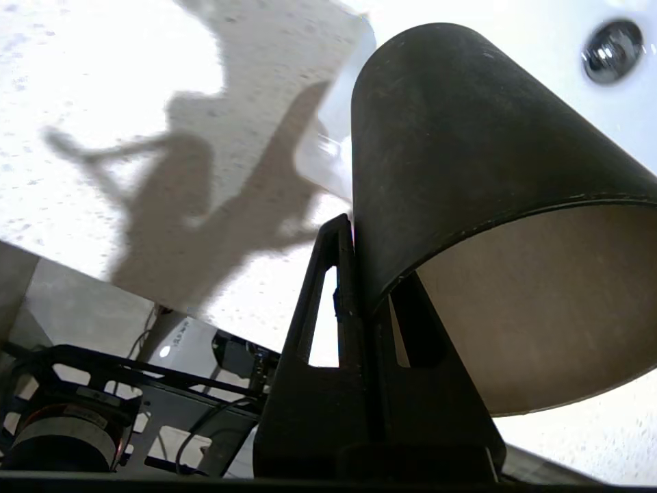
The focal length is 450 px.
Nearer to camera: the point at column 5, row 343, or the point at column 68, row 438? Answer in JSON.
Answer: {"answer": "point at column 68, row 438"}
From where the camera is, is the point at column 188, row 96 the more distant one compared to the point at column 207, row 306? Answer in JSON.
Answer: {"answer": false}
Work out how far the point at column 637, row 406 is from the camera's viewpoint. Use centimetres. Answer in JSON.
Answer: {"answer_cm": 44.3}
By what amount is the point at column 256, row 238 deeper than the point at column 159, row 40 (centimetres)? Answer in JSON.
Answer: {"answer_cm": 5.7}
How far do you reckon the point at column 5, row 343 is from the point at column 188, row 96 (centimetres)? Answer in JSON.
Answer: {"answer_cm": 146.0}
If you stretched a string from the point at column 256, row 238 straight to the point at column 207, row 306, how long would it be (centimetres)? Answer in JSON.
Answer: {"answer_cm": 6.4}
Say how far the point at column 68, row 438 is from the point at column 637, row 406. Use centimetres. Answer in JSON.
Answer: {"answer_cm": 53.9}
